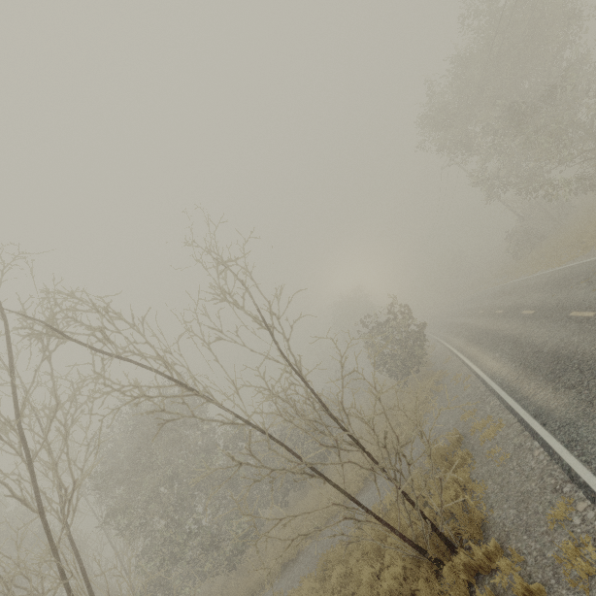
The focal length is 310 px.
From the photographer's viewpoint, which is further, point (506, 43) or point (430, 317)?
point (430, 317)

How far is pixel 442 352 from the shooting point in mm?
24691

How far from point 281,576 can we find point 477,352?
1398 cm

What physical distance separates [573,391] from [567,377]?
31.9 inches

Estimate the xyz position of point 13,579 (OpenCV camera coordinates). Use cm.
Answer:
(-632, 627, 686)

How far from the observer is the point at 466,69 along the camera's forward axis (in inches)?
772

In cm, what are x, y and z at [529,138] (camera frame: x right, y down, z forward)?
(1237, -849, 1662)

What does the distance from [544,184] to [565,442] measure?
59.4 feet

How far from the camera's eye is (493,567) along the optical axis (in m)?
5.30

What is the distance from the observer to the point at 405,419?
1619 centimetres

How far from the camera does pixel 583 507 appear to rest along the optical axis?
5029 millimetres

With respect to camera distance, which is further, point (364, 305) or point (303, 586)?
point (364, 305)

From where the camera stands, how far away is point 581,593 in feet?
13.5

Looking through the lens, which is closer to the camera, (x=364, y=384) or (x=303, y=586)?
(x=303, y=586)

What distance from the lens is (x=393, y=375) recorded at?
2359cm

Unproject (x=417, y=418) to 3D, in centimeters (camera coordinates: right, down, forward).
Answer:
(241, 244, 619)

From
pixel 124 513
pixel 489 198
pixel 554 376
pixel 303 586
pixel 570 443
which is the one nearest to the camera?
pixel 570 443

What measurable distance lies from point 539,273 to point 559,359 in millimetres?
14511

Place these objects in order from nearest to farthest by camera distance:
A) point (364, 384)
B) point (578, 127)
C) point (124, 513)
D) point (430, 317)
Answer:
point (124, 513) < point (578, 127) < point (364, 384) < point (430, 317)

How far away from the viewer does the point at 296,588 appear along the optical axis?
10.8 metres

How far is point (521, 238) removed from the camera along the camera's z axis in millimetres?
30261
